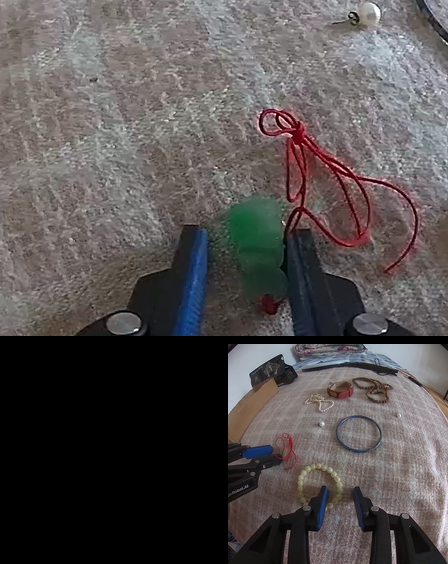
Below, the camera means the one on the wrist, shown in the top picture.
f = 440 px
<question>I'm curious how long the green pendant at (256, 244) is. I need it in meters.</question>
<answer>0.028 meters.</answer>
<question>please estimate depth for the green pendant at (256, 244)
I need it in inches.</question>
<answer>4.5 inches.</answer>
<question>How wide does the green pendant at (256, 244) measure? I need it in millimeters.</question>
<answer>14 millimeters.</answer>
